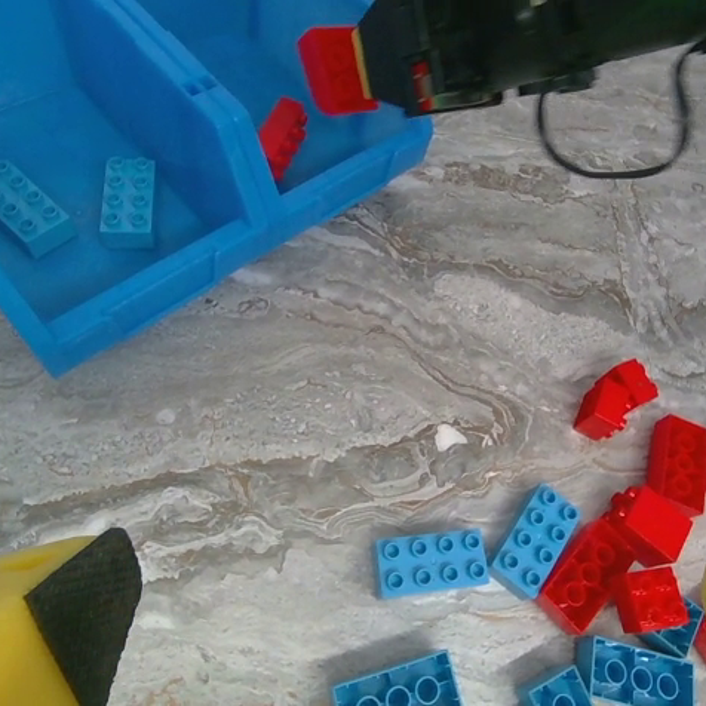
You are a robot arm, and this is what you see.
Query: Along the approach direction, how far must the gripper still advance to reach the red lego at column 681, row 442?
A: 15.4 centimetres
B: 27.0 centimetres
Result: B
Query: Give me the side offset to the light blue brick at column 40, row 227, measured from the fingertips.
A: right by 23.9 centimetres
B: left by 23.9 centimetres
Result: B
Query: The light blue lego at column 539, row 536: nearer than 12 centimetres to the end effector's fingertips?
A: No
B: Yes
Result: A
Query: For the next grasp on the red lego at column 681, row 442, shift left or shift right?
A: left
B: right
Result: B
